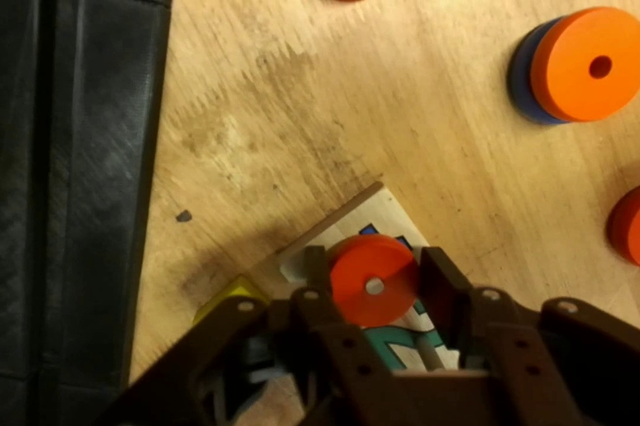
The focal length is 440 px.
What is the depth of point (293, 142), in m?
0.170
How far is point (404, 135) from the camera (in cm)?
17.0
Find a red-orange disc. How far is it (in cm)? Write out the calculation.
Pixel: (375, 261)
Endpoints: (374, 234), (374, 326)
Size in pixels = 326 - 234 = 92 px
Actual size ≈ 3.4 cm
Distance = focal length · actual size / size in pixels = 440 · 3.4 / 92 = 16.3 cm
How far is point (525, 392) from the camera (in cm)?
8.1
